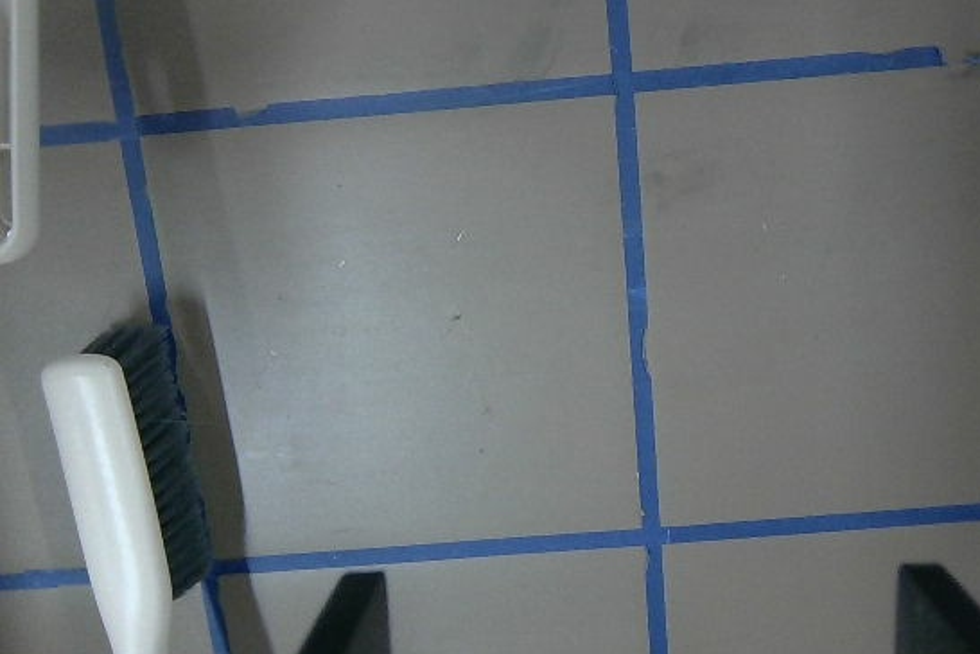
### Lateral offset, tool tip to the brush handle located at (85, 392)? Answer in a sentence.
The left/right displacement of the brush handle located at (85, 392) relative to the tool tip is 23.7 centimetres to the left.

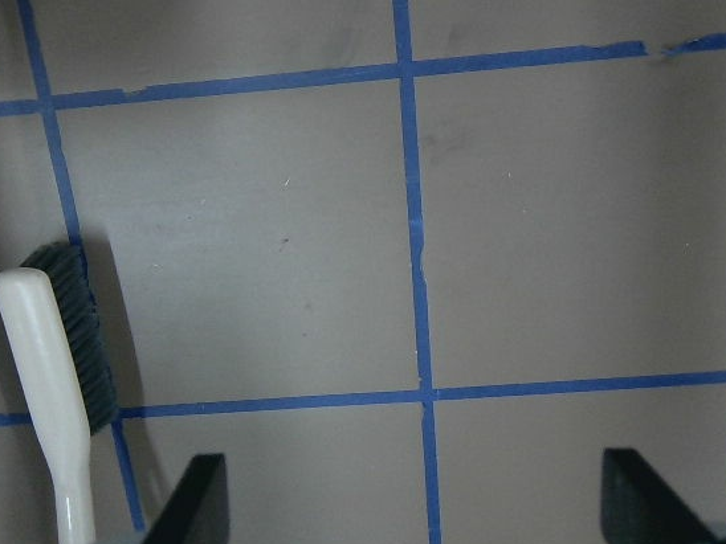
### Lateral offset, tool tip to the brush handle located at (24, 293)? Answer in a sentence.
The left/right displacement of the brush handle located at (24, 293) relative to the tool tip is 23.3 centimetres to the left.

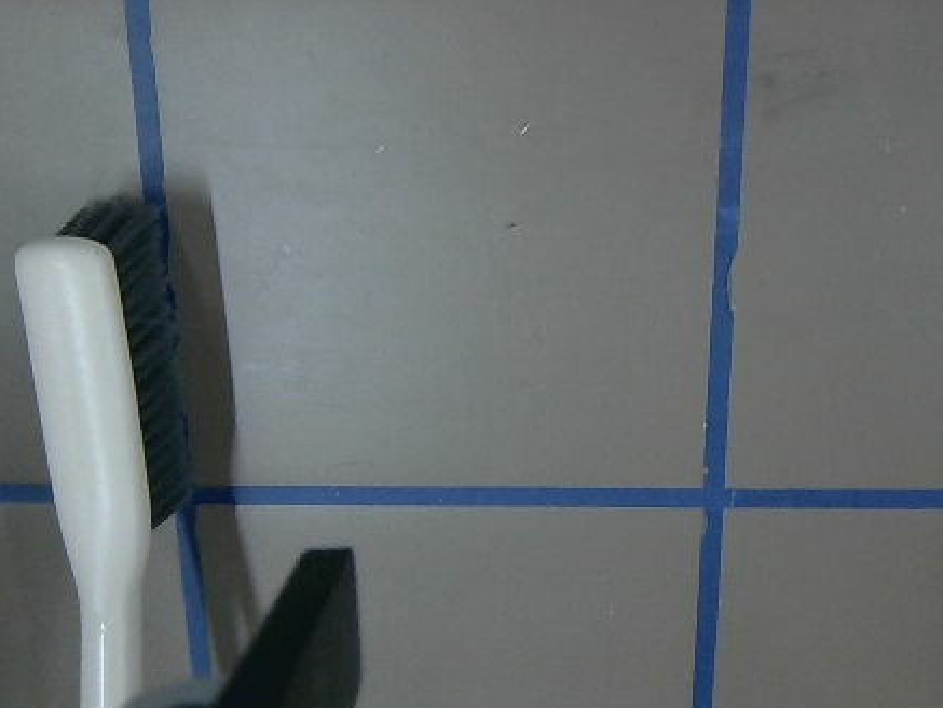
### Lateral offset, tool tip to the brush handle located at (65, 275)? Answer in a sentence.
The left/right displacement of the brush handle located at (65, 275) relative to the tool tip is 20.9 centimetres to the left.

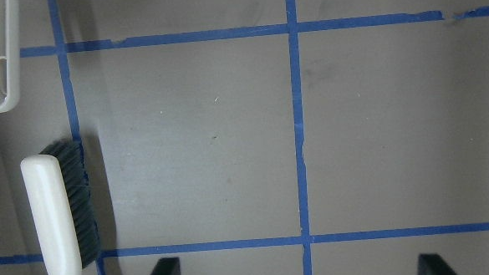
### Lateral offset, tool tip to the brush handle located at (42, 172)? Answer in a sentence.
The left/right displacement of the brush handle located at (42, 172) relative to the tool tip is 23.4 centimetres to the left.

